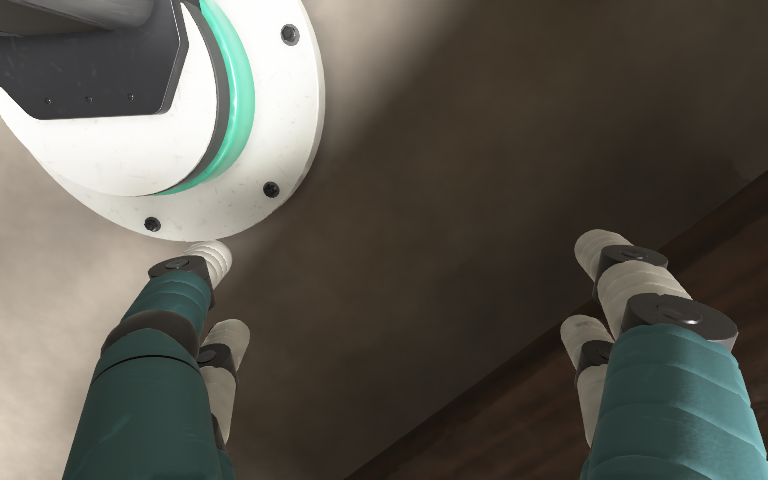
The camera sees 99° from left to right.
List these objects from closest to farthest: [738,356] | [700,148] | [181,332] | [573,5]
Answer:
[181,332]
[738,356]
[573,5]
[700,148]

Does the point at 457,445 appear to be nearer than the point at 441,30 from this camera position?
Yes

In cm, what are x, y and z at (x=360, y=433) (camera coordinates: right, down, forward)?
(-5.4, 44.6, 75.9)

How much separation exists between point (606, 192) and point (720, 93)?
0.195 m

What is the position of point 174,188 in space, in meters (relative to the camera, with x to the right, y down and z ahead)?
(-0.297, -0.073, 0.466)

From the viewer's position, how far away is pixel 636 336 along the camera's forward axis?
64 mm

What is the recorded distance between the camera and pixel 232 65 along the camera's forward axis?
407mm

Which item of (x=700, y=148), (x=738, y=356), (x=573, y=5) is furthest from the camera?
(x=700, y=148)

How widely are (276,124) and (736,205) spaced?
53.1 cm

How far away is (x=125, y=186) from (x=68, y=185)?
20.0cm

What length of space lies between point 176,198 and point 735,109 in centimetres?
86.4

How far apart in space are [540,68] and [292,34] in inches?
13.86

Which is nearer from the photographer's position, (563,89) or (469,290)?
(563,89)

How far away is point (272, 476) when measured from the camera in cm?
82.6

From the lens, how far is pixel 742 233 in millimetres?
291

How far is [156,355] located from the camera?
0.063 m

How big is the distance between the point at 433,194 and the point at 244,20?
1.189 ft

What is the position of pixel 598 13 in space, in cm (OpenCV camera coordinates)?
(29.5, -31.2, 45.4)

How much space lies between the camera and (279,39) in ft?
1.449

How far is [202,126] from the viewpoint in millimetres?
395

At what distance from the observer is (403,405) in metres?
0.723

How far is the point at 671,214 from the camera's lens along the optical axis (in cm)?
54.7

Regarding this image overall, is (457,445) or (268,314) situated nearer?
(457,445)
